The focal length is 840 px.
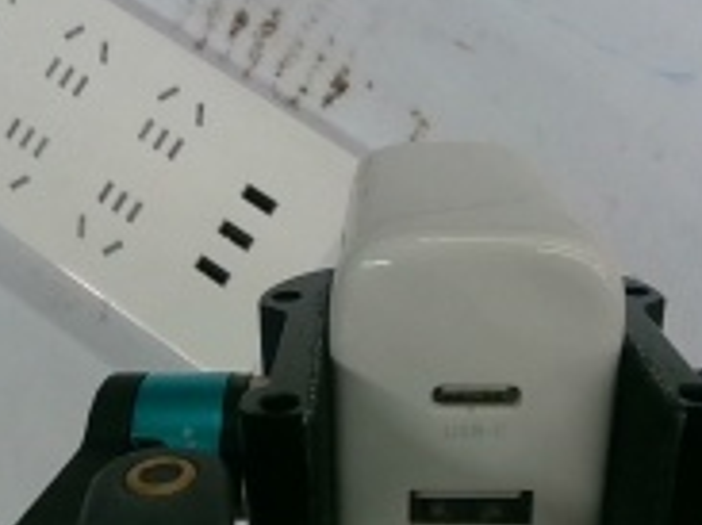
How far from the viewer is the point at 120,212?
283mm

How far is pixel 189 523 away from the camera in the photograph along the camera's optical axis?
6.5 centimetres

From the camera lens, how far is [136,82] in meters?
0.288

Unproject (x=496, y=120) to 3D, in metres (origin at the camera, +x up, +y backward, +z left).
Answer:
(0.050, -0.295, -0.051)

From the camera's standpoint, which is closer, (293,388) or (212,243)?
(293,388)

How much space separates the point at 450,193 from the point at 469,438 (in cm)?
2.9

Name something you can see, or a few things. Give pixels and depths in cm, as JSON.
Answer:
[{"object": "white rectangular USB charger", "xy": [473, 411], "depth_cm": 8.9}]

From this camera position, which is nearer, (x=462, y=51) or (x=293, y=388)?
(x=293, y=388)

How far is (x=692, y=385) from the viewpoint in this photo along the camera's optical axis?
8.0 centimetres

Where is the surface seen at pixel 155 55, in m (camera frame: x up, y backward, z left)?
(0.070, -0.288, 0.066)

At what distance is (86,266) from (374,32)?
0.431 ft

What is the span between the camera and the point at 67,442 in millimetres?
308

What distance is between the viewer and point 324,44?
0.308 m

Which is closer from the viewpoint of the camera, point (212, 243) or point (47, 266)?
point (212, 243)

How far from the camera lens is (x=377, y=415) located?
0.294 ft

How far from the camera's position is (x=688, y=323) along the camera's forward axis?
0.907 ft

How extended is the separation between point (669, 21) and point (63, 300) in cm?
24.0

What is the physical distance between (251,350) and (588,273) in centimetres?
19.6
